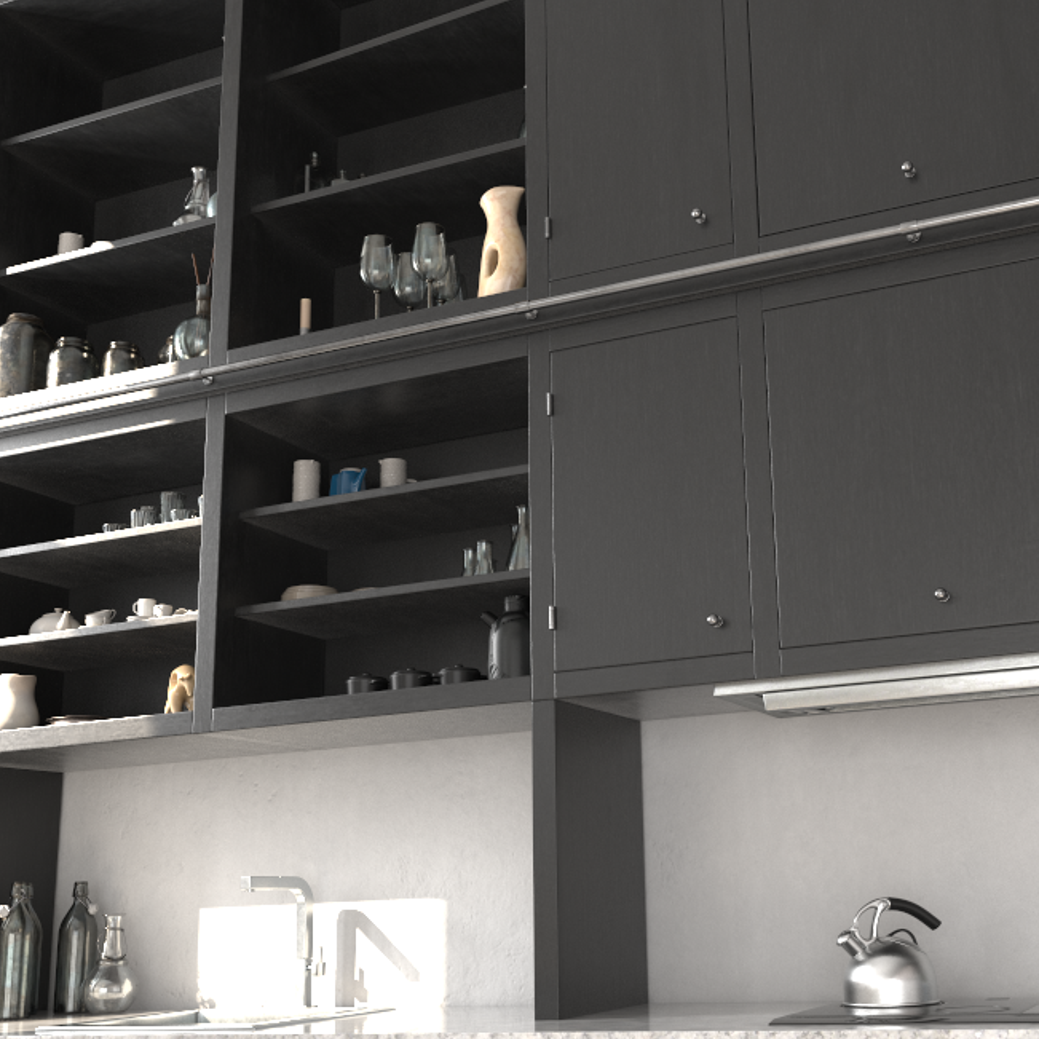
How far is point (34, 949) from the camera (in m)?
3.287
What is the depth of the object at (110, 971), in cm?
327.9
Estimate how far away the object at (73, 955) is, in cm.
335.1
